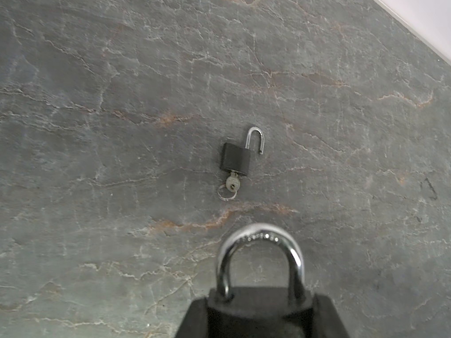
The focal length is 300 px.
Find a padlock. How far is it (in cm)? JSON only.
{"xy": [258, 318], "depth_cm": 8.1}
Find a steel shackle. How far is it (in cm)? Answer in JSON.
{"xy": [258, 231], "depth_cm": 8.6}
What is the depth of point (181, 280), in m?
0.286
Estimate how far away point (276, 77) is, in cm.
39.9
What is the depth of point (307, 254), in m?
0.365
